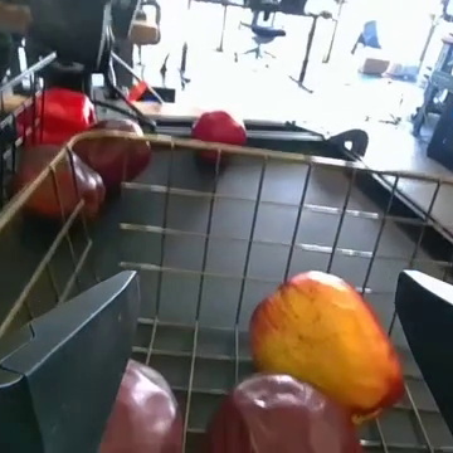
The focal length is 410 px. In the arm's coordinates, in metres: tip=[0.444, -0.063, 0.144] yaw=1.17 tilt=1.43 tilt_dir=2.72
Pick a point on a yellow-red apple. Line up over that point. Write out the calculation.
Yellow-red apple: pixel (327, 340)
Where the gripper would land: below the picture
Offset right in the picture ≈ 0.047 m
Offset up in the picture ≈ 0.071 m
Picture right, in the arm's axes = (cos(yaw), sin(yaw)) = (cos(1.17), sin(1.17)) = (0.390, 0.921)
Picture up, in the arm's axes = (-sin(yaw), cos(yaw)) = (-0.921, 0.390)
Move = offset right × picture right + offset up × picture up = 0.047 × (0.390, 0.921) + 0.071 × (-0.921, 0.390) = (-0.047, 0.071) m
Goal = tip + move = (0.444, -0.063) + (-0.047, 0.071) = (0.397, 0.008) m
Distance to move = √((-0.047)² + 0.071²) = 0.085 m
Lined up to begin with (within 0.02 m)? 0.085 ≥ 0.02, so no
